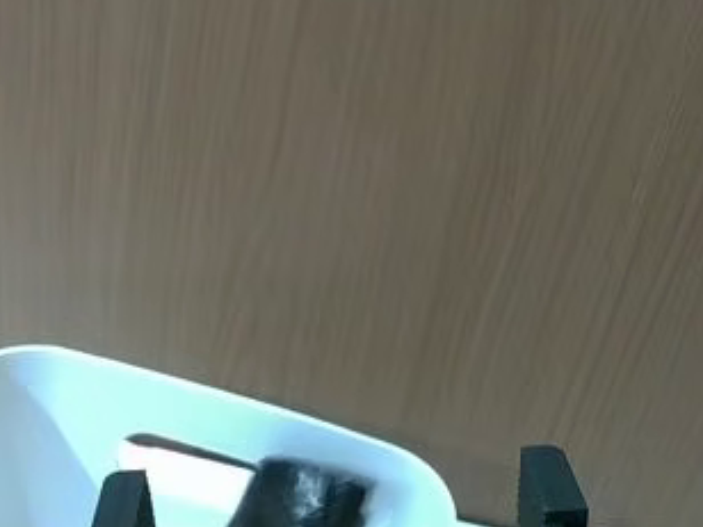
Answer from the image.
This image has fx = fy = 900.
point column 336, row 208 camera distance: 39.4 cm
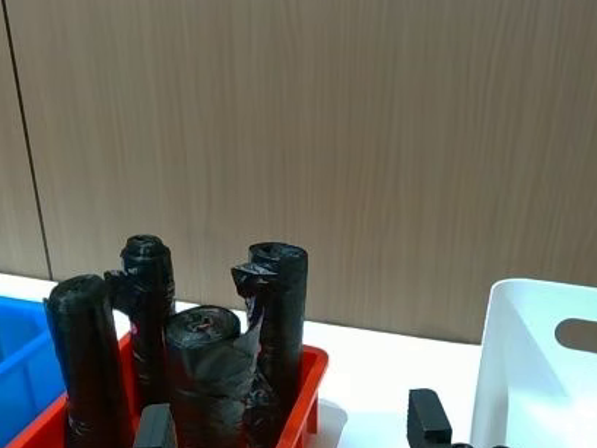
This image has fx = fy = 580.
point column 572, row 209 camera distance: 54.2 cm
